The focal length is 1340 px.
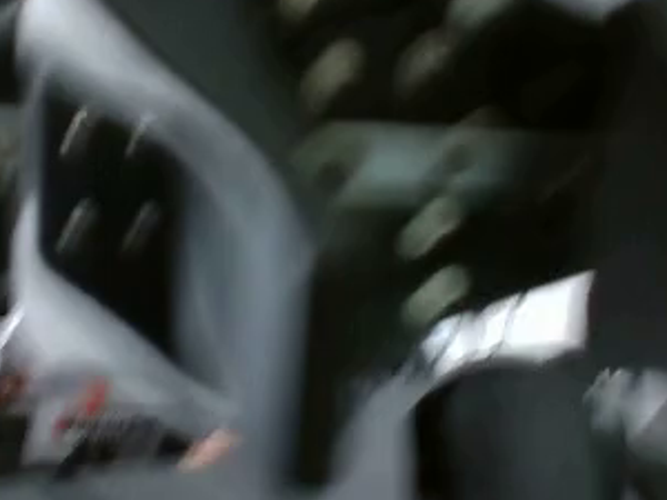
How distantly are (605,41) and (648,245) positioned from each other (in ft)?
0.136

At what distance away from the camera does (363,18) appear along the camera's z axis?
184 millimetres

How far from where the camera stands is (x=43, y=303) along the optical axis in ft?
0.562

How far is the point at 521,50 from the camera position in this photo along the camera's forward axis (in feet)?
0.604

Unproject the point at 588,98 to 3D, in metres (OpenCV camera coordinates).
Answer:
(0.034, -0.020, 0.182)

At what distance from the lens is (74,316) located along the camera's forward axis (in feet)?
0.545

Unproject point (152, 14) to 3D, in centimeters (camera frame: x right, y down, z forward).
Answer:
(-2.2, -2.8, 15.9)

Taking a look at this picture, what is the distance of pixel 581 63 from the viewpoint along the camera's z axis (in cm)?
18.1

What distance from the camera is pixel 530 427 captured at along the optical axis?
451 mm

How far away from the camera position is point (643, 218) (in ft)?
0.484

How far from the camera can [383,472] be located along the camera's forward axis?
46.4 cm

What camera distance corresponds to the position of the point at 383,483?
46.0 centimetres

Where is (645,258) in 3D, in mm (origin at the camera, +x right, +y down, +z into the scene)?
(33, 1, 146)
